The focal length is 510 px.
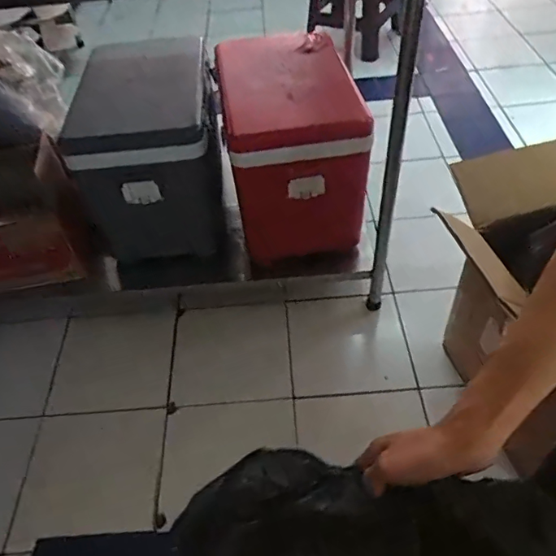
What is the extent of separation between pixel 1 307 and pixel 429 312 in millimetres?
1105

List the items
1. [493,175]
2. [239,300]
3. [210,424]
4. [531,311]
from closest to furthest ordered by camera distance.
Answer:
[531,311]
[493,175]
[210,424]
[239,300]

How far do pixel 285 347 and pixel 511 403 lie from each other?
3.090ft

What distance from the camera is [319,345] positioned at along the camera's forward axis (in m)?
1.321

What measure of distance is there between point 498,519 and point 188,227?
1.074 meters

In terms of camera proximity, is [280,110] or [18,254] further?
[280,110]

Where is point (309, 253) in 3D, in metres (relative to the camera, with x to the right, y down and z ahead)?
(0.081, -0.064, 1.314)

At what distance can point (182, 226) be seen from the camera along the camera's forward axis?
1.346 meters

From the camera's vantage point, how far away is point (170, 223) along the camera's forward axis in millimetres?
1329

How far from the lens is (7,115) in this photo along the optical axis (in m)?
1.304

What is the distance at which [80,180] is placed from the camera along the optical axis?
43.98 inches

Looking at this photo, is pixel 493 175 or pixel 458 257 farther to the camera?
pixel 458 257

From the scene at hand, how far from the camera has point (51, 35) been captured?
2373 millimetres

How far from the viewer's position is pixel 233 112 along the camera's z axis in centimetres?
144.1

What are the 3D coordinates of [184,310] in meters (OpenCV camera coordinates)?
(-0.251, 0.087, 1.376)

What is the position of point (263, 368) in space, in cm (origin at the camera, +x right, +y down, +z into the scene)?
(-3.6, 22.8, 128.4)

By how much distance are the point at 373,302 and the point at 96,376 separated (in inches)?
30.07

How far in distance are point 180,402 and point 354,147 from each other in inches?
28.36

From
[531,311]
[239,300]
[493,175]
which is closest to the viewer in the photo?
[531,311]

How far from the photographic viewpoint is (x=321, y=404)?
4.049 ft

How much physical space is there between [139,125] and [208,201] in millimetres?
369

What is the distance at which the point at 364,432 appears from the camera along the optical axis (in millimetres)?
1271

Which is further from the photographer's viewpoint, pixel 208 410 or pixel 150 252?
pixel 150 252
